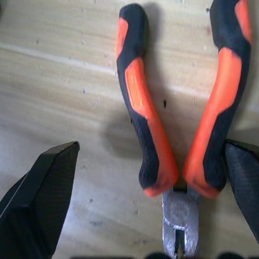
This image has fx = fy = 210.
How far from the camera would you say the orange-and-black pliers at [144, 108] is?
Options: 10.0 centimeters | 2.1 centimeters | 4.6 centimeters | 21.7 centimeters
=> 10.0 centimeters
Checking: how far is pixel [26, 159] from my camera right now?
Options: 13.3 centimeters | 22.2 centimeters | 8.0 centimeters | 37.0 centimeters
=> 13.3 centimeters
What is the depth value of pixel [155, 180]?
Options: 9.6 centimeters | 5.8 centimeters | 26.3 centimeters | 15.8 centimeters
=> 9.6 centimeters
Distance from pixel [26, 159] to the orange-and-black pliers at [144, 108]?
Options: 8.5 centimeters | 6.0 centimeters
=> 8.5 centimeters
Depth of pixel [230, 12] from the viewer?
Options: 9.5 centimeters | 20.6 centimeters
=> 9.5 centimeters
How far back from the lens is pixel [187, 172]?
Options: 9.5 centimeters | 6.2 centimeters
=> 9.5 centimeters
